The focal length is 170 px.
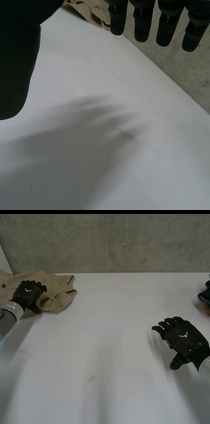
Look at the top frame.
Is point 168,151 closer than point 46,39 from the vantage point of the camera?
Yes

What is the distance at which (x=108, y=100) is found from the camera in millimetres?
273

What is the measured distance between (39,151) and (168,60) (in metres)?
0.651

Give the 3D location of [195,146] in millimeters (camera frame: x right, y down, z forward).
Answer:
(175, 80, 327)

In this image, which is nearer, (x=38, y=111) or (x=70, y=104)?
(x=38, y=111)

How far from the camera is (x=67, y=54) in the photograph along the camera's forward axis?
312 millimetres

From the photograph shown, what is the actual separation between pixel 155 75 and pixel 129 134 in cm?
37.5

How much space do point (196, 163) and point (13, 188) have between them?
270mm

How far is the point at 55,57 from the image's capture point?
0.921 feet

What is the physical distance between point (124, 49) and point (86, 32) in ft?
0.480

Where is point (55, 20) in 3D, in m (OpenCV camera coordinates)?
(-0.117, -0.198, 0.404)

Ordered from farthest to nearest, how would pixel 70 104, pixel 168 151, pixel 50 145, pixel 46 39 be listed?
pixel 46 39
pixel 168 151
pixel 70 104
pixel 50 145

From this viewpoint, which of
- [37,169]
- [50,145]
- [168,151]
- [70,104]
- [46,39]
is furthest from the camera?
[46,39]

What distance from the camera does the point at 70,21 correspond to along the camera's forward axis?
46.3 centimetres

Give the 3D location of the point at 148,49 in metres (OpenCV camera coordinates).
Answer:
(0.185, -0.237, 0.725)

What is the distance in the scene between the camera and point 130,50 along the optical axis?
62.4 cm

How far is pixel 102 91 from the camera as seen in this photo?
283mm

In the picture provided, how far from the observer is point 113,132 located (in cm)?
22.0

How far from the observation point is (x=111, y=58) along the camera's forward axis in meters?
0.426

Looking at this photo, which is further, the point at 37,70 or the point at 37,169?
the point at 37,70

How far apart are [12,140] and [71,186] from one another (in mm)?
60

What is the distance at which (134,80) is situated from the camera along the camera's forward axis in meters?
0.405

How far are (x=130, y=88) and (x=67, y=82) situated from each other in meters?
0.152
